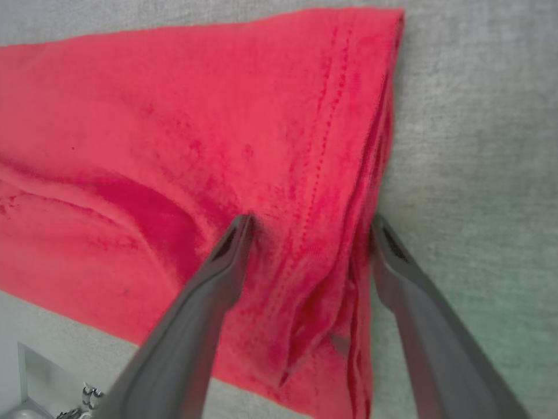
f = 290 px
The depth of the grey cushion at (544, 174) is 7.0 cm.
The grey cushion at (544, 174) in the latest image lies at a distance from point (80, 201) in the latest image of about 19.0 cm.
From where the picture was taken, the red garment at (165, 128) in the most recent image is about 12.6 cm away.
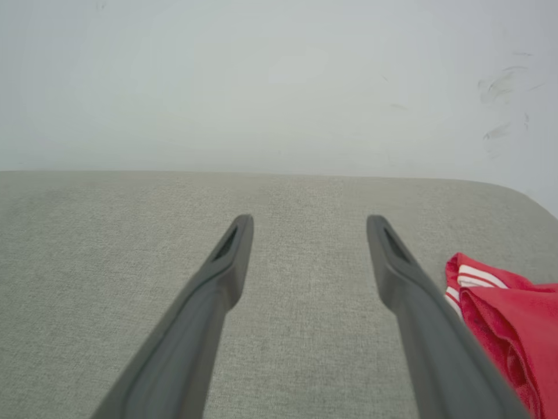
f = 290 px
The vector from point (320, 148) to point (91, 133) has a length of 53.0 cm.
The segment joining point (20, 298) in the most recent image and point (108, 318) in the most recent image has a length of 9.8 cm.
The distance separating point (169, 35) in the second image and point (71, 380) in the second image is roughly 55.8 cm.
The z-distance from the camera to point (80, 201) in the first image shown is 14.9 cm.
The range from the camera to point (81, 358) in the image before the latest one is 20.5 cm.
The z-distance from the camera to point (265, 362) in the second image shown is 20.5 cm.
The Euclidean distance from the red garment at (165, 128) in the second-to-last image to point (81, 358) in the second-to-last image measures 18.3 cm.
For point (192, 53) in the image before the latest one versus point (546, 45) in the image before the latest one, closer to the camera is point (546, 45) in the image before the latest one.
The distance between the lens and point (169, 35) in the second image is 53.7 cm.
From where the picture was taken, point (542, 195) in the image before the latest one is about 7.1 cm away.
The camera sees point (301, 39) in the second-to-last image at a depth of 9.0 cm.
